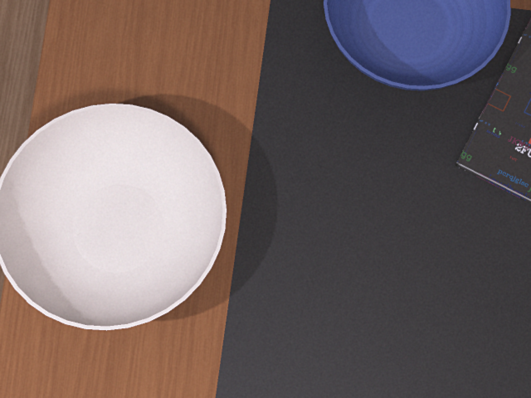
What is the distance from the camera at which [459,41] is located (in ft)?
2.718

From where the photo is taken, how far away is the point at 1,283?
5.146ft

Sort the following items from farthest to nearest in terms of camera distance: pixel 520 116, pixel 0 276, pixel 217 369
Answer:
pixel 0 276 → pixel 520 116 → pixel 217 369

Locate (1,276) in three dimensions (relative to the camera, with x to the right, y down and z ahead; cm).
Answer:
(-46.6, 13.7, 157.2)

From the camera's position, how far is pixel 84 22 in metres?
0.839

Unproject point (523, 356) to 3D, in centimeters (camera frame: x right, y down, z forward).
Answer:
(21.9, 13.4, 75.6)

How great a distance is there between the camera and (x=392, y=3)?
0.841m

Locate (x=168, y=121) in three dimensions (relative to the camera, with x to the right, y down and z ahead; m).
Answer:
(-0.083, -0.066, 0.756)

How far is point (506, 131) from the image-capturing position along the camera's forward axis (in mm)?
801

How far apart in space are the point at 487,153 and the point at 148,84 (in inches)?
12.34

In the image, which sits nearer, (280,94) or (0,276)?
(280,94)

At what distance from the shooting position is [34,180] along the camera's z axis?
2.517 ft

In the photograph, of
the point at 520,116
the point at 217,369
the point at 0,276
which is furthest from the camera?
the point at 0,276

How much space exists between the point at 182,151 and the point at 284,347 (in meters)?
0.190

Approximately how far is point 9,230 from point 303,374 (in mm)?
274

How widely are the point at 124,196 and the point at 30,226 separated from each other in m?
0.085

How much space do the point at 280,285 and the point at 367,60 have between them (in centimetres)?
22.1

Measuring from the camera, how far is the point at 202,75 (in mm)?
825

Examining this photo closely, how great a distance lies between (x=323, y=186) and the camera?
0.796 meters

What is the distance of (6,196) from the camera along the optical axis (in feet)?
2.444

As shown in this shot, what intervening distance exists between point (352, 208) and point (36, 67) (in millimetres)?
1056
